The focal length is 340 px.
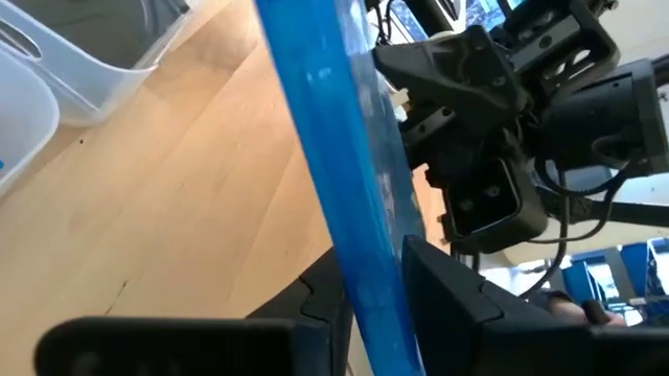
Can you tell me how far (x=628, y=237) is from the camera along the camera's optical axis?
9.209 feet

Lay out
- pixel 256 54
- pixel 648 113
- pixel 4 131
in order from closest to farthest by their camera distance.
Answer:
pixel 4 131 → pixel 648 113 → pixel 256 54

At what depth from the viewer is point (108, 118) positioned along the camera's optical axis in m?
0.23

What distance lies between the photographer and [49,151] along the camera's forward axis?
0.20m

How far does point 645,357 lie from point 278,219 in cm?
29.8

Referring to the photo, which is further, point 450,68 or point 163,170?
point 163,170

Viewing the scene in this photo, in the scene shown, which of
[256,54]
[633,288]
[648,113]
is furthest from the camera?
[633,288]

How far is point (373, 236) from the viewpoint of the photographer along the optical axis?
7.6 centimetres

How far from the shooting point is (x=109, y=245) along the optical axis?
0.21 metres

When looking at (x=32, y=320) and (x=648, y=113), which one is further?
(x=648, y=113)

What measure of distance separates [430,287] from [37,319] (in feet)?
0.69

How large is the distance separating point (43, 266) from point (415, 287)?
208mm

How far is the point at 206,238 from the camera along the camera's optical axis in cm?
26.0

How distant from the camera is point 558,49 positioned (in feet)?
0.60

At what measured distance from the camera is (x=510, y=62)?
189mm

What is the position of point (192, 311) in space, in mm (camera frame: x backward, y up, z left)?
(-235, -83, 101)

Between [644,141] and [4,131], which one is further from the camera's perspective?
[644,141]

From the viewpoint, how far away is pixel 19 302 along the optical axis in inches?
6.84

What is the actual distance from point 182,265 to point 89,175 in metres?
0.08

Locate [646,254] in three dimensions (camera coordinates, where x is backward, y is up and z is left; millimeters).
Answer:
(-2713, -502, -2503)

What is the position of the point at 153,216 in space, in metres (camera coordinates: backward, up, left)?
(-0.237, -0.017, 0.130)

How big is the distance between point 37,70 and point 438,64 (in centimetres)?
20.3

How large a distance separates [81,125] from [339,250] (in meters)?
0.23
